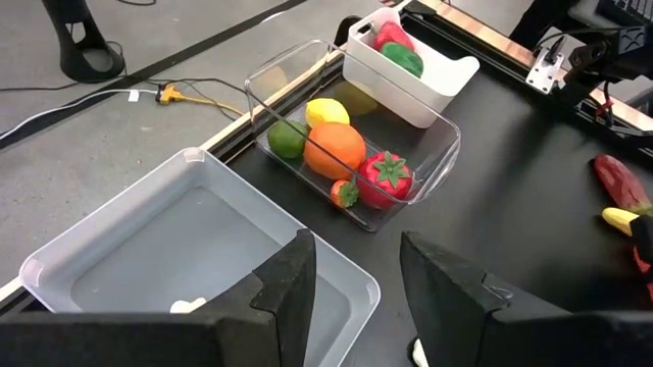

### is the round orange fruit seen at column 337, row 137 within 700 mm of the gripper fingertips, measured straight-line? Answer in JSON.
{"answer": true}

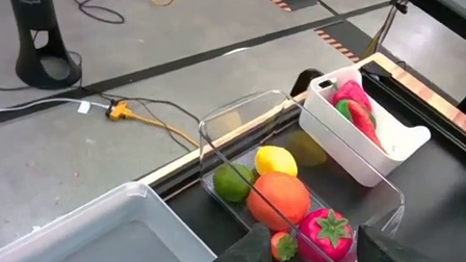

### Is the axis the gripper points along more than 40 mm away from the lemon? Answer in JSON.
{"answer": true}

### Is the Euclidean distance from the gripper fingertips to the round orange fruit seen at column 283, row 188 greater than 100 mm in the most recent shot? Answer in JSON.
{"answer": true}

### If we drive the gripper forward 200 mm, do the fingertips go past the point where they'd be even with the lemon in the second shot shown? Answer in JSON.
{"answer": false}

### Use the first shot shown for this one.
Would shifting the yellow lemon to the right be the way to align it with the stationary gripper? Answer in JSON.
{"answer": true}

